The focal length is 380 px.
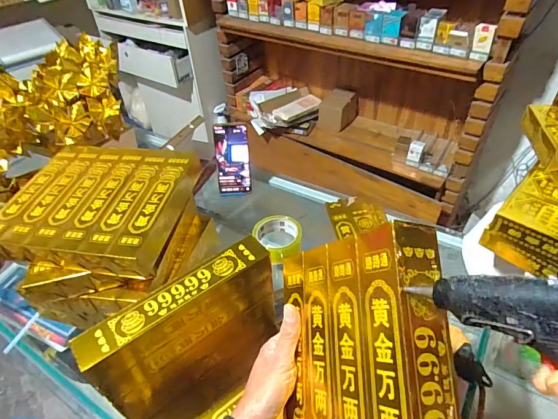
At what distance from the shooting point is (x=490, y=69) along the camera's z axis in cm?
118.0

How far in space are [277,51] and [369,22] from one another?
25.04 inches

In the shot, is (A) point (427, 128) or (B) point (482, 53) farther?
(A) point (427, 128)

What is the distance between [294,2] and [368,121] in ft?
2.063

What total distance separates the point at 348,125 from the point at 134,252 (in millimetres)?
1503

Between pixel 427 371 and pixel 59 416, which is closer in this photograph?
pixel 427 371

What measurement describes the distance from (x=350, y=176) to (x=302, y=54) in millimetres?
616

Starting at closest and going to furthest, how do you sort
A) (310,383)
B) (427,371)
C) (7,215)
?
(427,371), (310,383), (7,215)

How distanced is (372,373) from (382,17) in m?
1.274

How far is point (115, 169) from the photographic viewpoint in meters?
0.582

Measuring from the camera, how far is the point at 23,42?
158.5 cm

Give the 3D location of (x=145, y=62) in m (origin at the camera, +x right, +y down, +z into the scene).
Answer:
(-0.626, -0.686, 1.754)

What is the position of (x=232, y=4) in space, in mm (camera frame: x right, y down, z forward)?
(-188, -818, 1516)

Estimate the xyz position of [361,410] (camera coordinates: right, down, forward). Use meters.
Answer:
(0.060, 0.147, 0.275)

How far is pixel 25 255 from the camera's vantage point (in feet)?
1.595

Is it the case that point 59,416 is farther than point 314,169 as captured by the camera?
No

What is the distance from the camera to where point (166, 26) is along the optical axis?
1.643 meters

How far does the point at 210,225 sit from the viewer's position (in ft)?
2.242

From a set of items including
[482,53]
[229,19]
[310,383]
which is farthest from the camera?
[229,19]

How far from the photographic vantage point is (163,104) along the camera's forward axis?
193.9cm

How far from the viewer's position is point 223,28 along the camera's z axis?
1.618 metres

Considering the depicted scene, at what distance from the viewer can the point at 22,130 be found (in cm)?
71.2

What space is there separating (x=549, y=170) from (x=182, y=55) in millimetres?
1605
